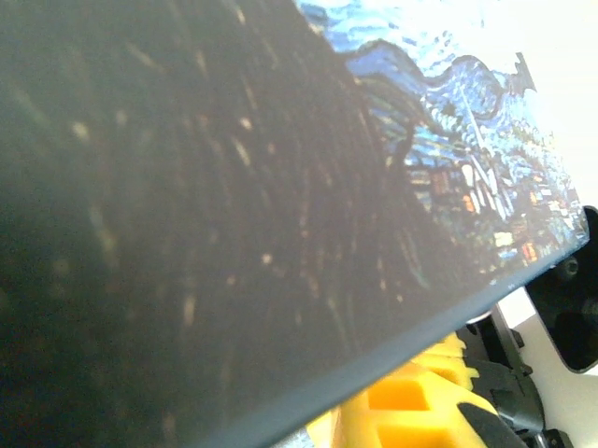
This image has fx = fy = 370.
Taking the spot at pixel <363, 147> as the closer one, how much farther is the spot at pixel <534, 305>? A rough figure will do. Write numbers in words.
Three inches.
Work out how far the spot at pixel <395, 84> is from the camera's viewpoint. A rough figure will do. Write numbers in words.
Two inches.
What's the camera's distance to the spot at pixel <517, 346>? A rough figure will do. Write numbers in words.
Six inches.
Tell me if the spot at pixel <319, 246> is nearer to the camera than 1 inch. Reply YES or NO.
NO.
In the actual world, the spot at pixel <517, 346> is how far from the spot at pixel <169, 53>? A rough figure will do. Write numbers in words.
Six inches.
